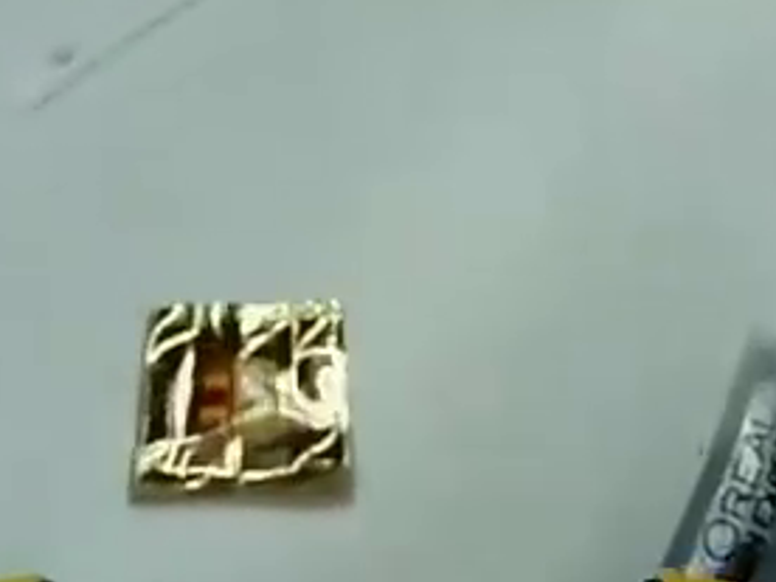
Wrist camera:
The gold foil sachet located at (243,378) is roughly 6 centimeters across.
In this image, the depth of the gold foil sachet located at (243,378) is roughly 18 centimeters.
